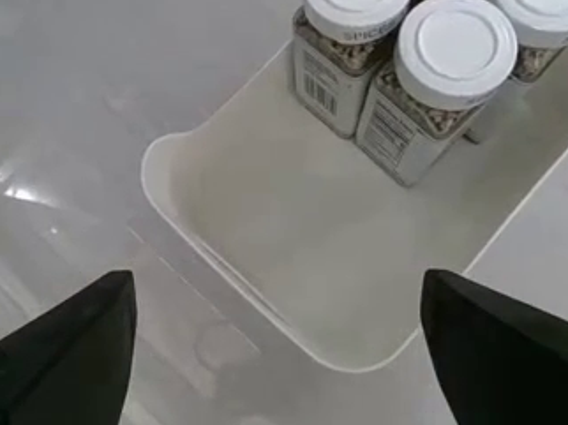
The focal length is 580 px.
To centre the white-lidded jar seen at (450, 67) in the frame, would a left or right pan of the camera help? right
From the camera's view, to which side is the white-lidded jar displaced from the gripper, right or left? right
